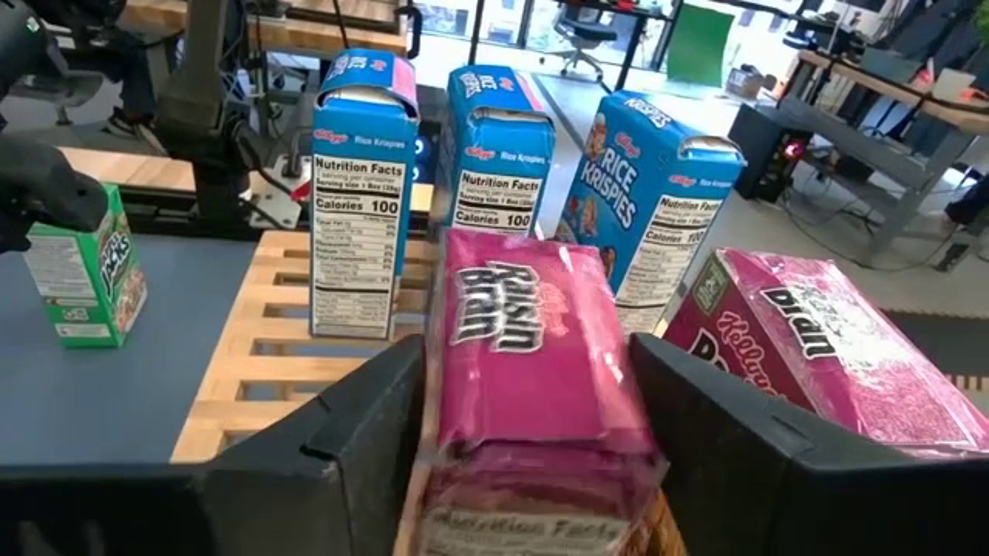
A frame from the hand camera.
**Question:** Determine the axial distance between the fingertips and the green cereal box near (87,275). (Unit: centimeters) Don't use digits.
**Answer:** Twenty-six centimetres.

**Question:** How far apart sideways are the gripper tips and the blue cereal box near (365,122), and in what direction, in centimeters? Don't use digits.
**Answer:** Six centimetres left.

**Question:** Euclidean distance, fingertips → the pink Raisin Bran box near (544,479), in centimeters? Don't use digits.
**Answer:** Three centimetres.

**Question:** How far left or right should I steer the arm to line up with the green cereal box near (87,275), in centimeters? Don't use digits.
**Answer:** Thirty-two centimetres left.

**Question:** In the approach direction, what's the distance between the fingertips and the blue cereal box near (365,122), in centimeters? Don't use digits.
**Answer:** Ten centimetres.

